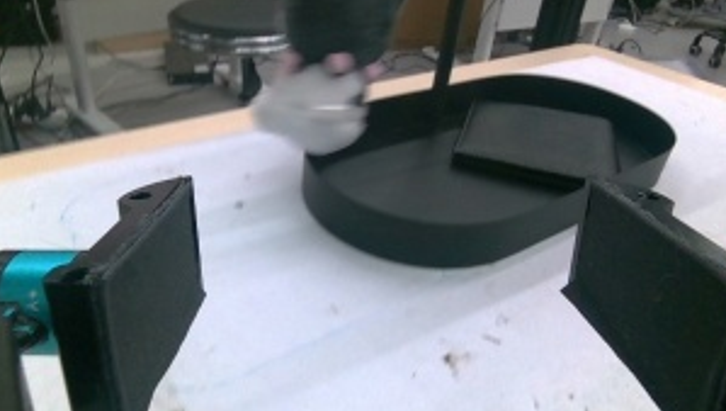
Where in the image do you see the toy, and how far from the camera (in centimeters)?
(331,23), 28.7 centimeters

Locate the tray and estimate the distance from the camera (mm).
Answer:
[455, 234], 273 mm

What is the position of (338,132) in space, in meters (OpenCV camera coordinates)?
(-0.014, -0.043, 0.308)

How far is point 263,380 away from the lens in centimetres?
21.5

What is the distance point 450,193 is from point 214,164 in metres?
0.16

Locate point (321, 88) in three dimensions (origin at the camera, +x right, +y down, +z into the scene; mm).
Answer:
(-24, -66, 298)

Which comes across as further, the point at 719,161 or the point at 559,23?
the point at 559,23

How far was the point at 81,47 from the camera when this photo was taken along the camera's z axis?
1.53m

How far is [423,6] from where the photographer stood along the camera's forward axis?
247.8 cm

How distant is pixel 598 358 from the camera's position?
0.797ft

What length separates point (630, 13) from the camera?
3.54 metres

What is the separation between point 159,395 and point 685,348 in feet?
0.61

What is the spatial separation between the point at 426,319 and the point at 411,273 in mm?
33

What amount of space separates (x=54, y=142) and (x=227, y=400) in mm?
1616

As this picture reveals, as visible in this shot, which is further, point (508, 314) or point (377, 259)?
point (377, 259)

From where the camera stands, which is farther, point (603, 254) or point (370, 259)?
point (370, 259)

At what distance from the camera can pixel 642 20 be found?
11.707ft

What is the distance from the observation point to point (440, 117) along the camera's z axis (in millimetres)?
429

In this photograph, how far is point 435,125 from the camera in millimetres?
424
